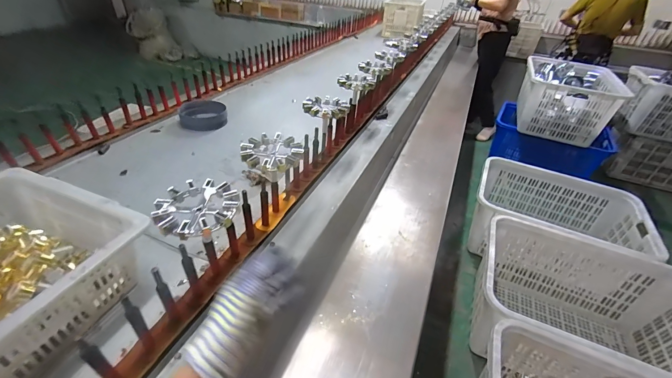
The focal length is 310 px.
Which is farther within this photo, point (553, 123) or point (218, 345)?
point (553, 123)

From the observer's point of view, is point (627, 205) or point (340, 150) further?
point (627, 205)

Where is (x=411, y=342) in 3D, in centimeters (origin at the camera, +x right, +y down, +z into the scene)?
(17.2, 35.1, 70.2)

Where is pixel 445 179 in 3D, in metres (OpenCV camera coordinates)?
(0.437, -0.037, 1.222)

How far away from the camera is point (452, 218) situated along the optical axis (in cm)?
205.5

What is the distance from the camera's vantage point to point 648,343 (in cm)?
123.3

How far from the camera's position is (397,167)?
127.0 centimetres

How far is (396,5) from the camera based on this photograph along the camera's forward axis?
7.386 ft

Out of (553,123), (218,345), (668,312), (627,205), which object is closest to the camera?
(218,345)

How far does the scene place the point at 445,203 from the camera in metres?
1.104

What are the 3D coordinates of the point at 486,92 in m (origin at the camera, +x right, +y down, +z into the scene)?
(1.251, -0.802, 2.542)

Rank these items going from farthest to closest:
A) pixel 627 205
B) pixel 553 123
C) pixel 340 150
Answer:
1. pixel 553 123
2. pixel 627 205
3. pixel 340 150

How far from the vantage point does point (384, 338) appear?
2.316 feet

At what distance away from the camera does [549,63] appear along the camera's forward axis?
2085mm

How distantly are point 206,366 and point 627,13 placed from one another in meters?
2.868

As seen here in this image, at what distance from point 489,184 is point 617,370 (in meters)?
1.162

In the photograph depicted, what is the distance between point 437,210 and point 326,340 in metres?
0.598

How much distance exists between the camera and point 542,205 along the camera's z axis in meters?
1.848

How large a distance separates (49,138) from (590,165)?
8.853 ft

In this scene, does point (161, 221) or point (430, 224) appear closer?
point (161, 221)

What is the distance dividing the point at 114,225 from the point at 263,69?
120.4cm

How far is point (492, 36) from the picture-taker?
7.488 feet

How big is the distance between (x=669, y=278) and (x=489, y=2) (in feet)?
6.222
